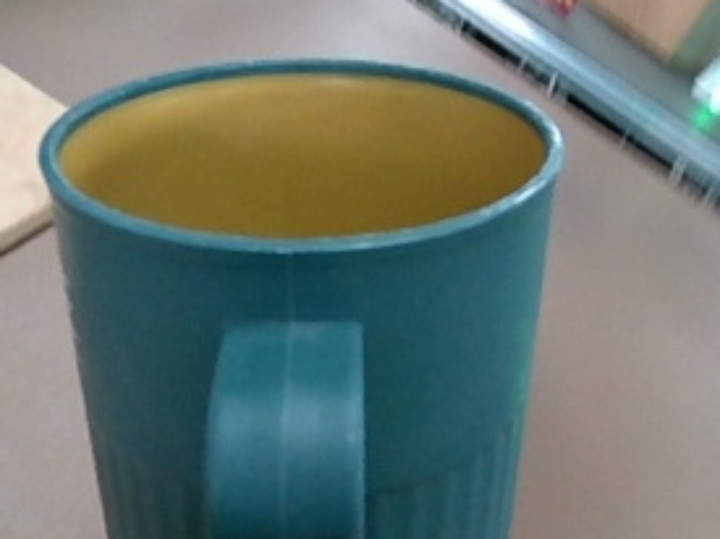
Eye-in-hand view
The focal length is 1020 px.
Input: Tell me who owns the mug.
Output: I can't tell from the photo who owns the mug.
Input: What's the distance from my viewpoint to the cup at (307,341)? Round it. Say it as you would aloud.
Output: twelve centimetres
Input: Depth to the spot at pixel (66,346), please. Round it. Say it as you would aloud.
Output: forty-four centimetres
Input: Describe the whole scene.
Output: A teal mug with a mustard-yellow interior stands on a brownish-grey surface, its handle facing the camera. A pale, flat item is partly visible at the left edge. A metallic strip runs across the upper right corner, with some blurry items beyond it.
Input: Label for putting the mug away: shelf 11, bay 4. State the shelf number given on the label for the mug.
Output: The label says shelf 11.
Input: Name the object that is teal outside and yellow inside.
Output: It is a mug with a handle.
